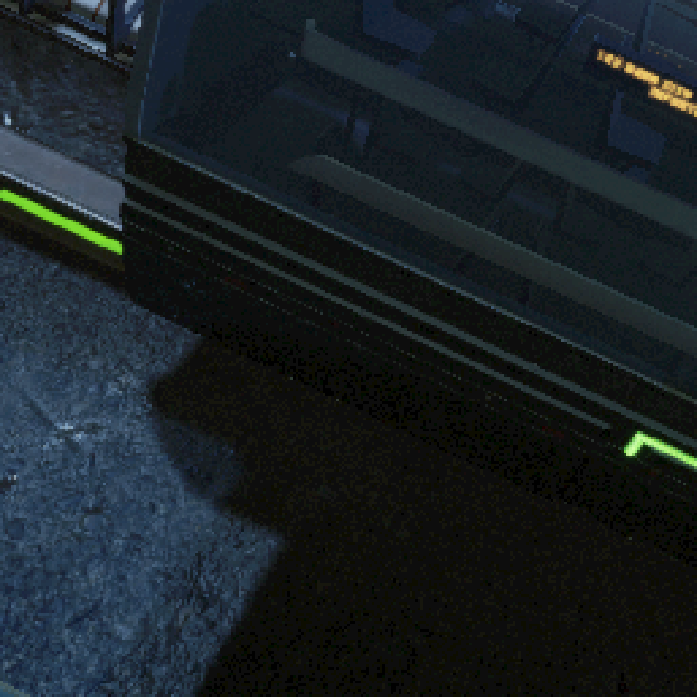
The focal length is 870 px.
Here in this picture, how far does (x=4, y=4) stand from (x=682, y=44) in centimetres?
1097

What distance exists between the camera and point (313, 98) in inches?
360

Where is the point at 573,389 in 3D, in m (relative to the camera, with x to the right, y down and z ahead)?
(1.81, 0.32, 6.93)

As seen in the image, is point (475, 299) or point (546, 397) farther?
point (546, 397)

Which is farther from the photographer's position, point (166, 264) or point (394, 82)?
point (166, 264)

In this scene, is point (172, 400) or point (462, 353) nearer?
point (462, 353)

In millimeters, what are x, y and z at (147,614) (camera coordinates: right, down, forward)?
(-1512, 2074, 8338)

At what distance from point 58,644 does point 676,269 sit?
6013mm

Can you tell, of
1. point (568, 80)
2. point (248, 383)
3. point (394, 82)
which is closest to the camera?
point (394, 82)

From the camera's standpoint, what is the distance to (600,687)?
332 inches

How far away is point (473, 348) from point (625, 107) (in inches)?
95.1

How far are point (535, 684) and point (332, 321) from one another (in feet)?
12.4

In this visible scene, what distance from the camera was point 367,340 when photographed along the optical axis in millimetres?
7629

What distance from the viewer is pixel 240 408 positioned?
9676mm

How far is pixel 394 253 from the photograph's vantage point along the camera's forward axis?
6.86 m

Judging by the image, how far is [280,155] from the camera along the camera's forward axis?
8.48 meters

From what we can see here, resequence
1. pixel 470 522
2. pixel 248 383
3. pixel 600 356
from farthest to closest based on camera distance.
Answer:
pixel 248 383 > pixel 470 522 > pixel 600 356

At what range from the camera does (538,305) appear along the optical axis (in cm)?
734

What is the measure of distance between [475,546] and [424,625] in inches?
36.6

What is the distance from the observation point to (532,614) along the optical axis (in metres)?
8.77

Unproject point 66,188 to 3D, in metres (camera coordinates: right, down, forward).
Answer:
(-2.93, -1.81, 10.14)

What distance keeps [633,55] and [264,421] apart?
5.79 meters

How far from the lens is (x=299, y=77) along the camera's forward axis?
30.4ft
